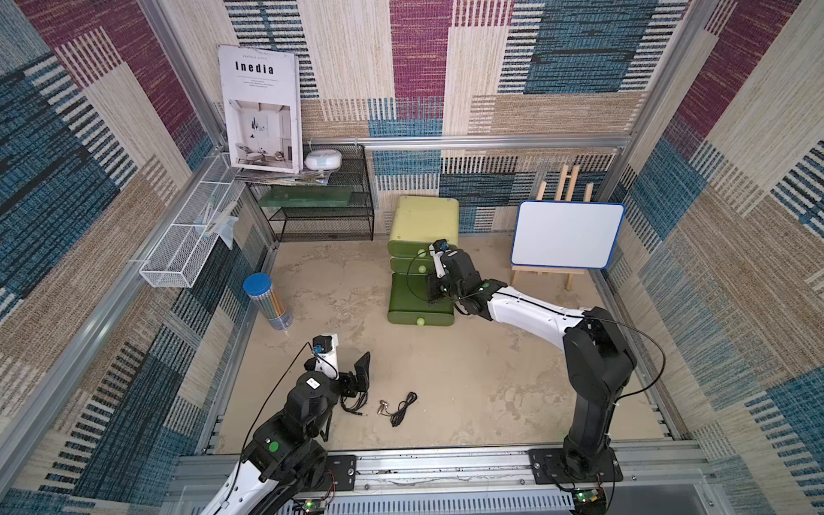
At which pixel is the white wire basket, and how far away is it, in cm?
(176, 262), 71.1 cm
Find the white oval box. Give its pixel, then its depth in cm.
(321, 159), 87.6 cm
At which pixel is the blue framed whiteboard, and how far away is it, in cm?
(547, 228), 99.3 cm
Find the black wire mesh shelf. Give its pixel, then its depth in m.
(323, 166), 0.880 m
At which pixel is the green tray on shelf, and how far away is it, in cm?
(277, 196), 100.0 cm
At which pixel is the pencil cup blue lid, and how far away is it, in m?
(258, 286), 0.854 m
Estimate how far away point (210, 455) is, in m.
0.806
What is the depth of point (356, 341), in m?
0.969
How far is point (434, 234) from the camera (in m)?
0.931
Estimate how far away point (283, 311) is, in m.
0.948
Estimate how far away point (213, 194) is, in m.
0.868
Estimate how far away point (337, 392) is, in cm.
65.9
